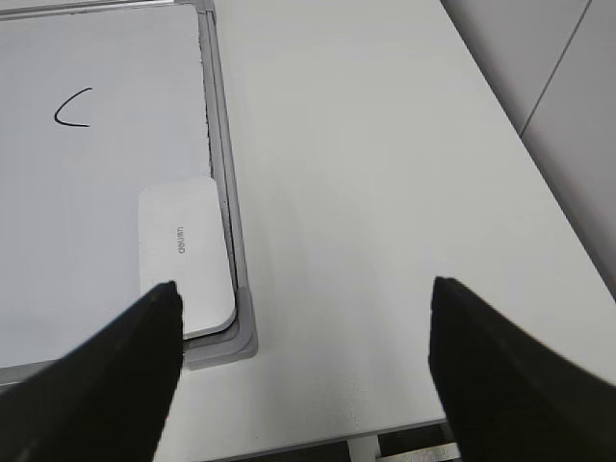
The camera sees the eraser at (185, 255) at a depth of 35.8 cm.
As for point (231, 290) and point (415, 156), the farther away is point (415, 156).
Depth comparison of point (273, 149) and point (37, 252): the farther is point (273, 149).
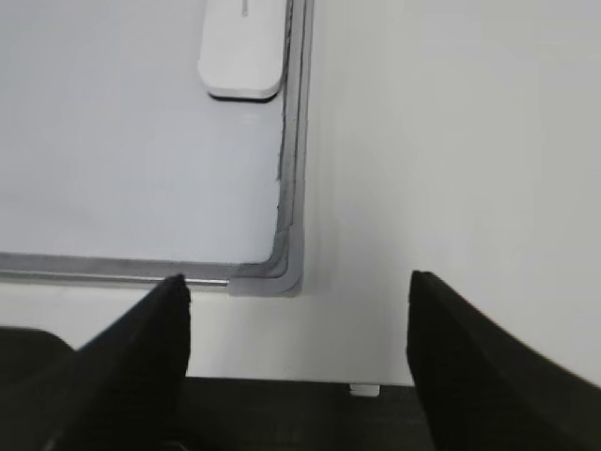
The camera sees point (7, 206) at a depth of 31.8 cm.
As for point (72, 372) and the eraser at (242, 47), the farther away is the eraser at (242, 47).
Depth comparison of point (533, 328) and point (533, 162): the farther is point (533, 162).
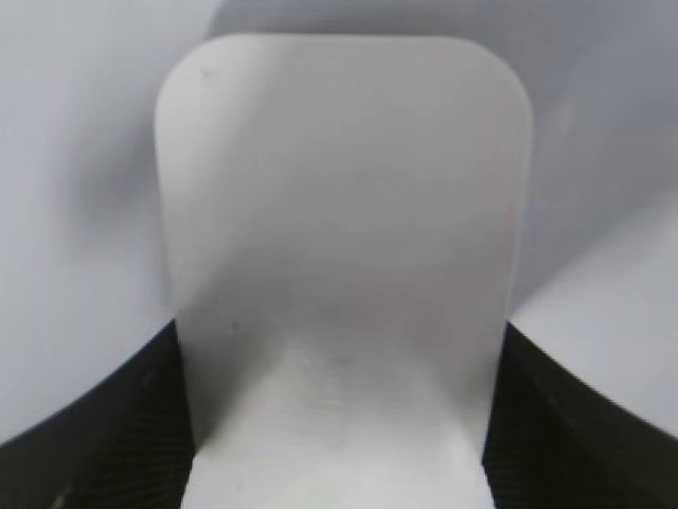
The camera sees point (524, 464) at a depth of 8.6 cm.
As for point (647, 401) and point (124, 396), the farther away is point (647, 401).
